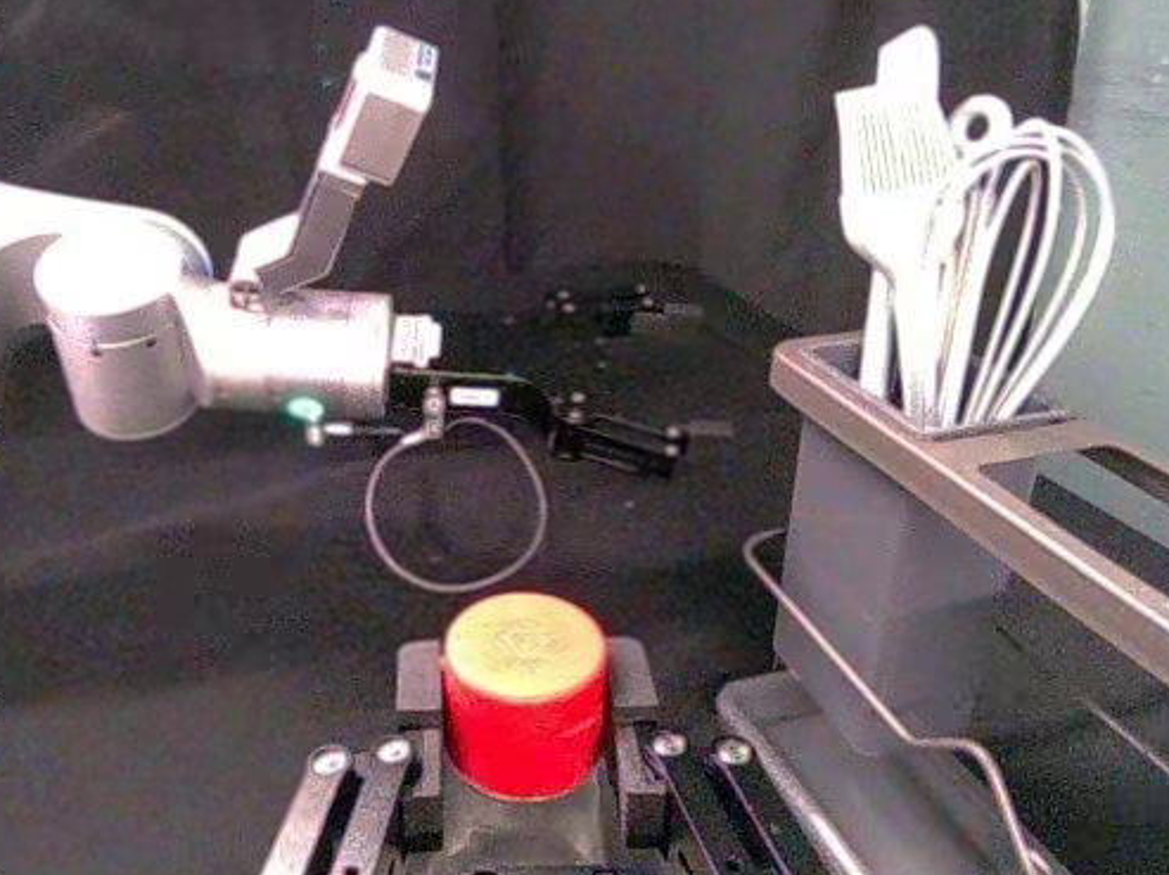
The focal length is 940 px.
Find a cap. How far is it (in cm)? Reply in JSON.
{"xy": [525, 722], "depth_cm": 12.8}
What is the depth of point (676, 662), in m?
0.403
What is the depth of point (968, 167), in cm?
24.7
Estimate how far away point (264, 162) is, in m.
0.781
